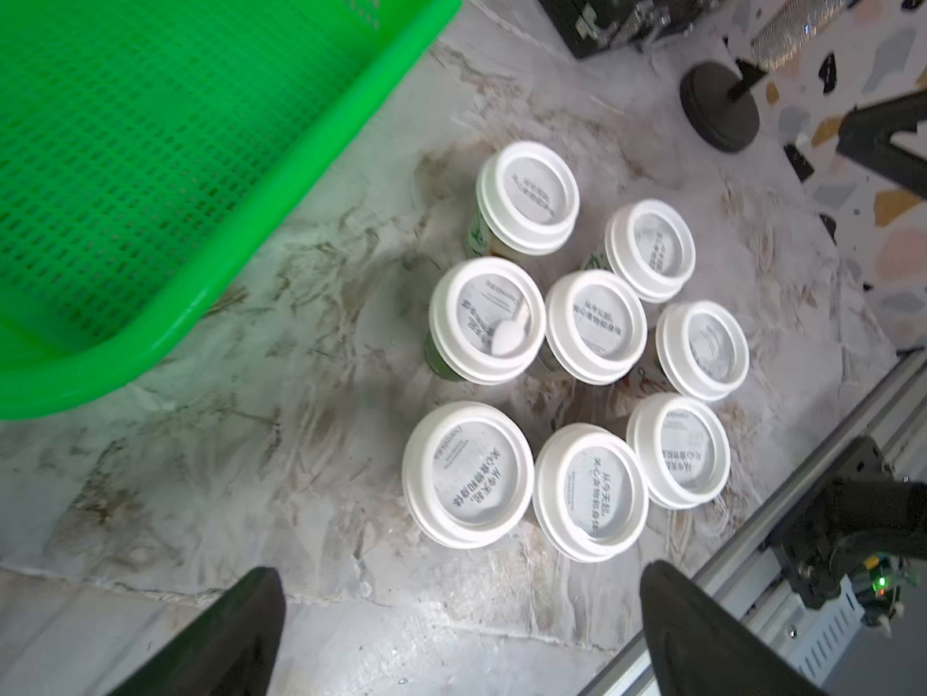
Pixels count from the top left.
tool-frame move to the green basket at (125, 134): left 21.2 centimeters, up 9.7 centimeters and forward 21.9 centimeters
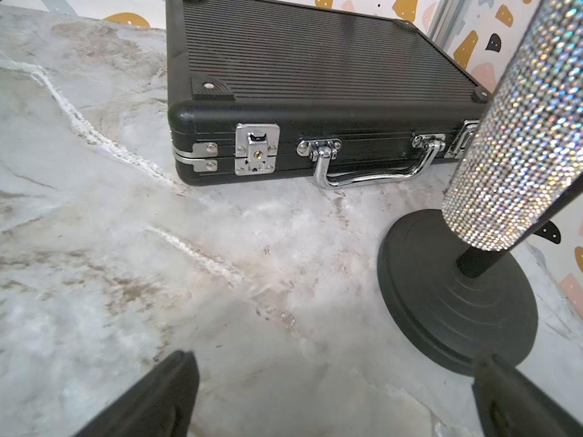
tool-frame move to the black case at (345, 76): right 0.7 centimeters, up 6.4 centimeters and forward 19.7 centimeters
